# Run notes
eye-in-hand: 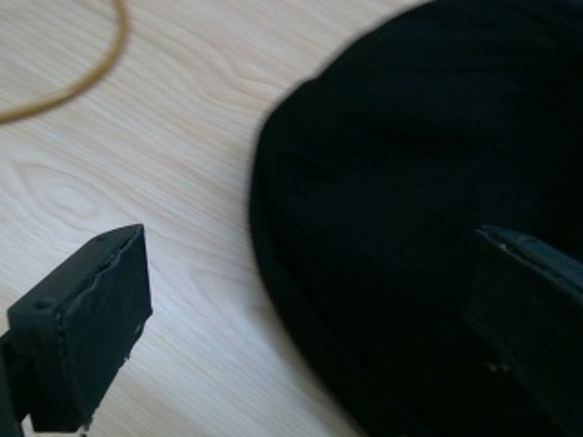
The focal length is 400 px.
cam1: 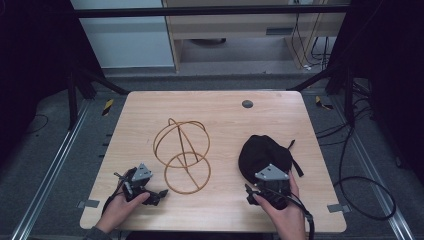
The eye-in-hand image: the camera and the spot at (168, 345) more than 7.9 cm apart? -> yes
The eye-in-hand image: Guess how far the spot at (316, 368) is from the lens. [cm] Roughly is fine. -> 16
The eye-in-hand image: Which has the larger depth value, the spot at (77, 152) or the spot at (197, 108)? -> spot at (197, 108)
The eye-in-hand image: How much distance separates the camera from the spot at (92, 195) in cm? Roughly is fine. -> 18
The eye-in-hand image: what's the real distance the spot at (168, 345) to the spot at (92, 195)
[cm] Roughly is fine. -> 8
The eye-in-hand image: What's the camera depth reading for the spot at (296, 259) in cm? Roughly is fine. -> 15
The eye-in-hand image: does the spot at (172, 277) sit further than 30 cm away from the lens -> no
